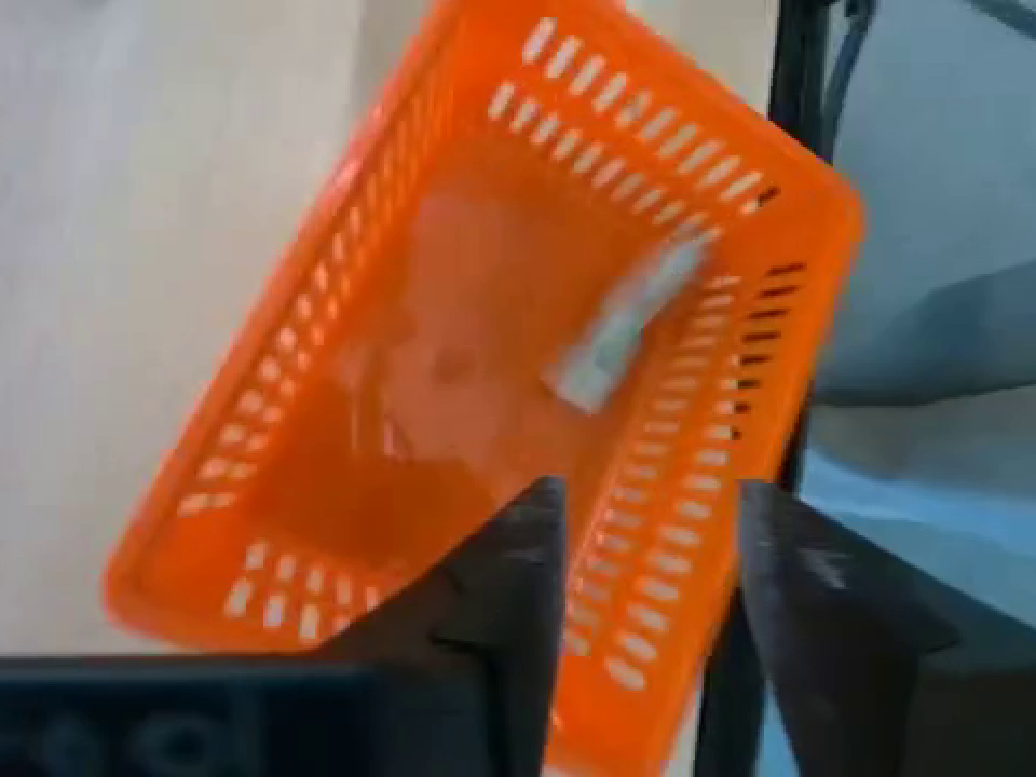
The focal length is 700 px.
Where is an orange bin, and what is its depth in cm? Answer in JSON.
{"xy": [555, 150], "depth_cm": 19.5}
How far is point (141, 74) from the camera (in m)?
0.167
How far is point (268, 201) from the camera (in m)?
0.177
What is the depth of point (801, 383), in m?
0.171
